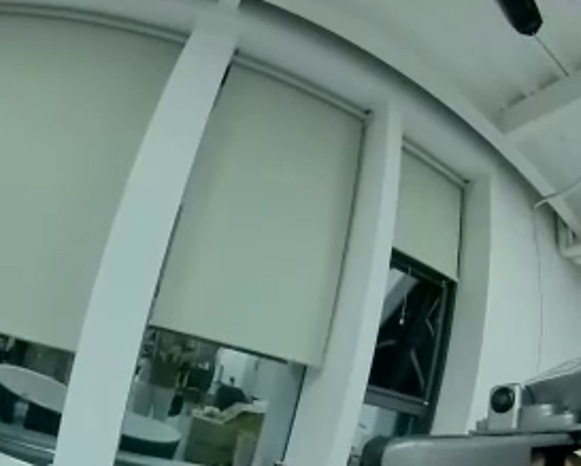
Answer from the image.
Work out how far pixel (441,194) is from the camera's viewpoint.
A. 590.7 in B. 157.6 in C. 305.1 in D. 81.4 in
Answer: D. 81.4 in
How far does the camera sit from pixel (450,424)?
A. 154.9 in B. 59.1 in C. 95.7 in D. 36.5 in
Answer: B. 59.1 in
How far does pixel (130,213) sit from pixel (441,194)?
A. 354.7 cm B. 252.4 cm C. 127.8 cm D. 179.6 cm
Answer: D. 179.6 cm
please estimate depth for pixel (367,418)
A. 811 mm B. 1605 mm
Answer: B. 1605 mm
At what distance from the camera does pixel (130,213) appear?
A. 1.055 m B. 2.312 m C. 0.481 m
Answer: A. 1.055 m
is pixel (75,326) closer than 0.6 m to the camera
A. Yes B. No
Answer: B. No
